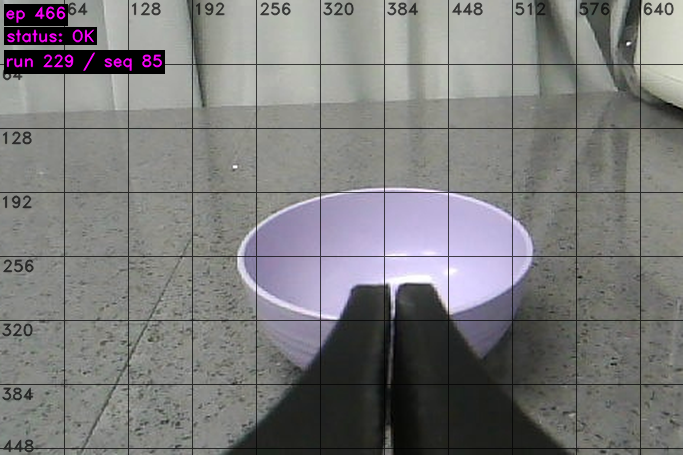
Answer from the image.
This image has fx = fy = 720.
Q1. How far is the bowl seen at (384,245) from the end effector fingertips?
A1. 268 millimeters.

